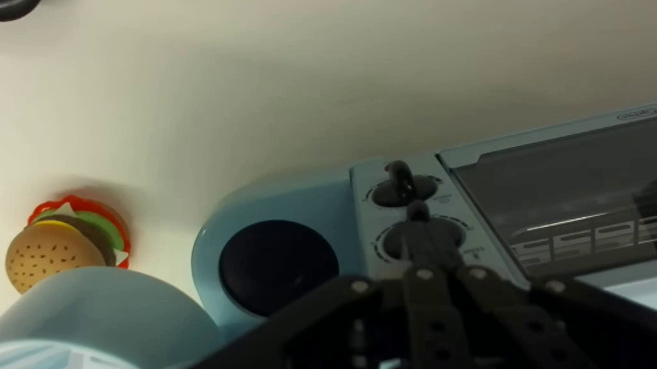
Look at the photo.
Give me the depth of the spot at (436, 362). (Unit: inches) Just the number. 3.4
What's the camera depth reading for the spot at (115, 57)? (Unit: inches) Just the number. 12.5
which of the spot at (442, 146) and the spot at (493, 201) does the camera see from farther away spot at (442, 146)
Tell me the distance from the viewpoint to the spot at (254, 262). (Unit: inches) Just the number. 13.2
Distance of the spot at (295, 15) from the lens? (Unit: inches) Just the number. 12.1
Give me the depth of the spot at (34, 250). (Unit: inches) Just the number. 12.3
